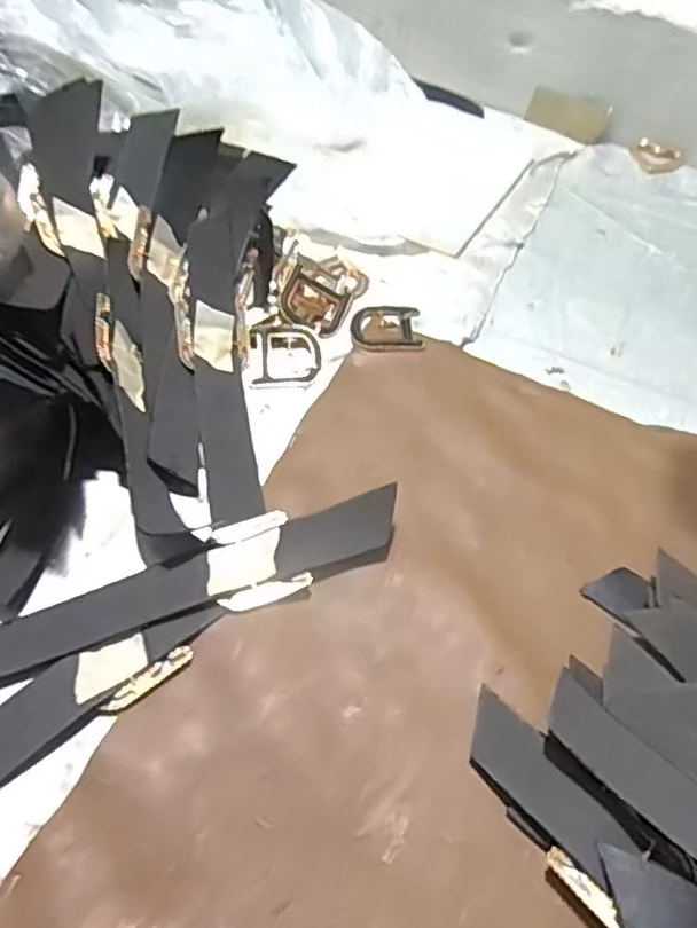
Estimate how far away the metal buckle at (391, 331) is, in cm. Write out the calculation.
Endpoints: (351, 339), (421, 337)
Actual span ~ 4.8 cm
Span in the image = sqrt((421 - 351)**2 + (339 - 337)**2) = 70 px
Focal length ~ 710 px
Distance from the camera = focal length * actual span / span in the image = 710 * 4.8 / 70 = 48.7 cm
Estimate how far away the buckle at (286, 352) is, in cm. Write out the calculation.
Endpoints: (252, 349), (320, 350)
Actual span ~ 4.6 cm
Span in the image = sqrt((320 - 252)**2 + (350 - 349)**2) = 68 px
Distance from the camera = focal length * actual span / span in the image = 710 * 4.6 / 68 = 48.0 cm
